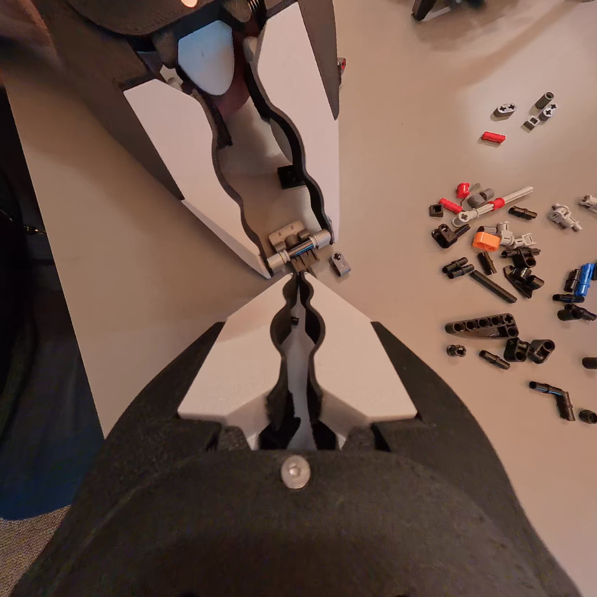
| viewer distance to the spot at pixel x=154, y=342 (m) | 0.153 |
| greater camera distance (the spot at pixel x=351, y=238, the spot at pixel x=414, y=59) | spot at pixel x=414, y=59 |
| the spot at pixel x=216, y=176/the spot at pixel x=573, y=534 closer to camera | spot at pixel x=216, y=176 |
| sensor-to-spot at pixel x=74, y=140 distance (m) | 0.179 |
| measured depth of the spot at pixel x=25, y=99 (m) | 0.184 |
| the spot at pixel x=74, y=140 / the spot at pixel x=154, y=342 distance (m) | 0.159 |
